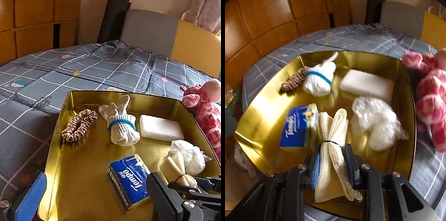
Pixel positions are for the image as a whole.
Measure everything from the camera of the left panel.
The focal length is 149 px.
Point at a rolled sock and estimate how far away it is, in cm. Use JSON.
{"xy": [121, 125], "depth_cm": 24.9}
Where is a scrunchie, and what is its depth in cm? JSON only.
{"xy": [78, 125], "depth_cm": 29.4}
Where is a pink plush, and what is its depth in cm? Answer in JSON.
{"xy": [209, 113], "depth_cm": 26.5}
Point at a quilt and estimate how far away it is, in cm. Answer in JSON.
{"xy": [0, 113], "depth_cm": 31.7}
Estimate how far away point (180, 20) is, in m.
0.671
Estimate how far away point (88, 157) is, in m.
0.255
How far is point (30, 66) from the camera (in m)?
0.544
